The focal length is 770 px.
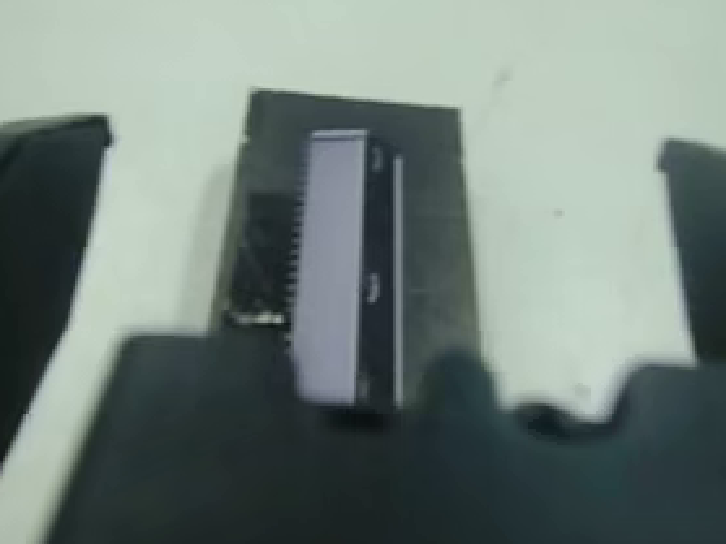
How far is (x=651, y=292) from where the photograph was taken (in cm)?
19.9

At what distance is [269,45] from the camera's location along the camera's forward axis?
239mm

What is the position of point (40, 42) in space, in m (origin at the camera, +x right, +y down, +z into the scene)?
(-0.097, -0.069, 0.231)

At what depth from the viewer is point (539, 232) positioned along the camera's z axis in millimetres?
206

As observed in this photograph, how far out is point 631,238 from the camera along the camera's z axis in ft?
0.685

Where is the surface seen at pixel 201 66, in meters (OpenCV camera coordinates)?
(-0.049, -0.062, 0.232)

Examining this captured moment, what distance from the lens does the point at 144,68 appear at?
9.02 inches

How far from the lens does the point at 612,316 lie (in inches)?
7.65

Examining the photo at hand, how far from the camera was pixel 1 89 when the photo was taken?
0.721ft

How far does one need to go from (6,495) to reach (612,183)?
6.69 inches

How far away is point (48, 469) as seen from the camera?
0.160 m

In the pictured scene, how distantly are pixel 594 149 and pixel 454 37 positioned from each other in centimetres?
6.2

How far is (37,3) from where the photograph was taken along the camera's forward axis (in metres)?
0.240

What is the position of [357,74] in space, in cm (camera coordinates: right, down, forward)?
(-0.2, -6.1, 23.4)

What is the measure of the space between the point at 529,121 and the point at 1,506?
0.552ft

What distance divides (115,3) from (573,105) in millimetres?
149
